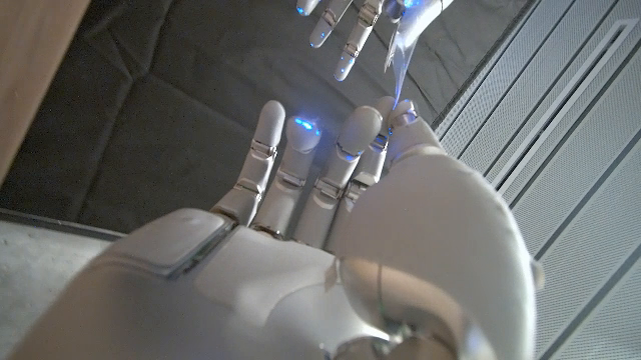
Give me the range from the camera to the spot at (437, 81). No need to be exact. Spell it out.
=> Seven hundred sixteen millimetres
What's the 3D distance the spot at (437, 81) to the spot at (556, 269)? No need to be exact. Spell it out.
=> Nine hundred eighty-four millimetres
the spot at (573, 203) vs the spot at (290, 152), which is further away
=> The spot at (573, 203)
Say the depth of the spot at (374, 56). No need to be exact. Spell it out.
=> Six hundred three millimetres
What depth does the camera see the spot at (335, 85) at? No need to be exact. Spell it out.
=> Five hundred ninety-two millimetres
